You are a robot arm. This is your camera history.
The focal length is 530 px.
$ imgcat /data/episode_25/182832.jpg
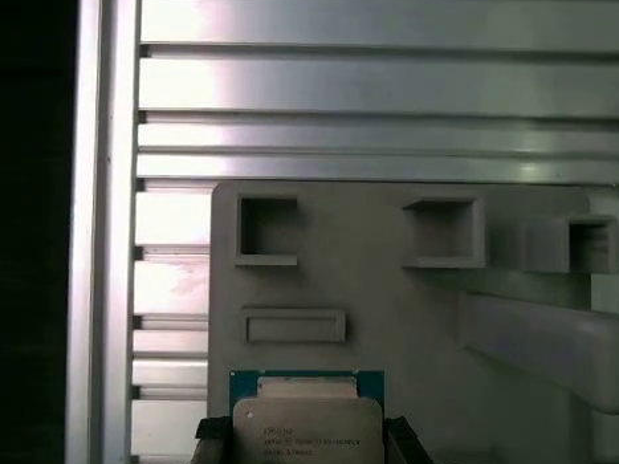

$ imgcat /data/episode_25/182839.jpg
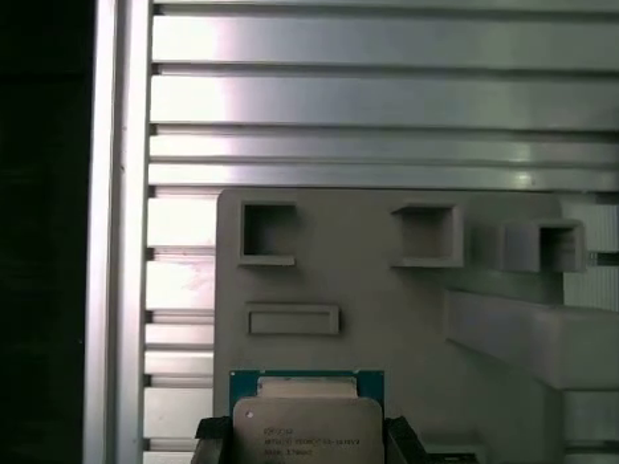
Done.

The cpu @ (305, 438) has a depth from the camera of 14.8 centimeters.
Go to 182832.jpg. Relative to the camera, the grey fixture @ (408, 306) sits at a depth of 30.2 centimeters.
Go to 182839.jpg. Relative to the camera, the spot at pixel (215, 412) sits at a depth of 31.9 centimeters.
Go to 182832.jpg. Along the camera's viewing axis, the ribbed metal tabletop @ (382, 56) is 31.5 centimeters out.
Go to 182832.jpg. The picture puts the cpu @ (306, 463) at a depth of 14.7 centimeters.
